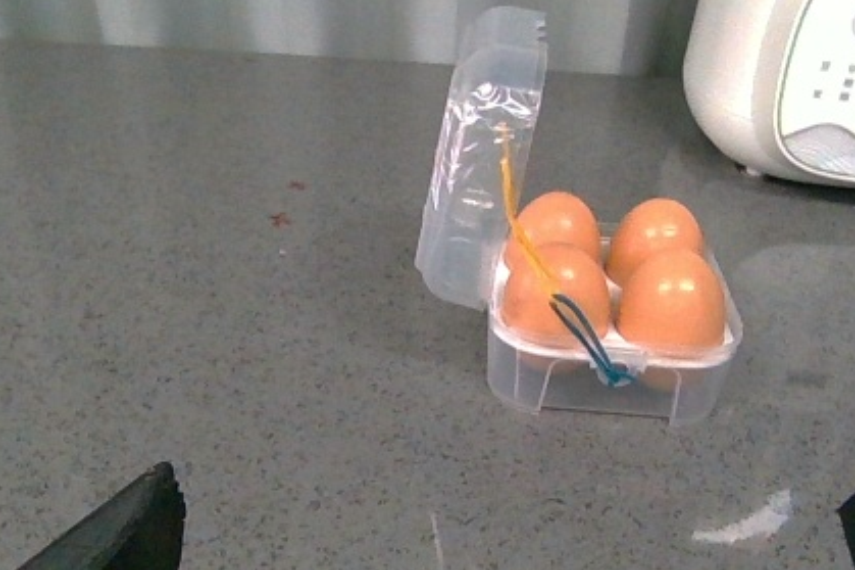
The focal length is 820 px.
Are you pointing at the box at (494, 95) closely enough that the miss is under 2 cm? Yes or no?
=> Yes.
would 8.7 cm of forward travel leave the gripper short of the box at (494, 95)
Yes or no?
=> Yes.
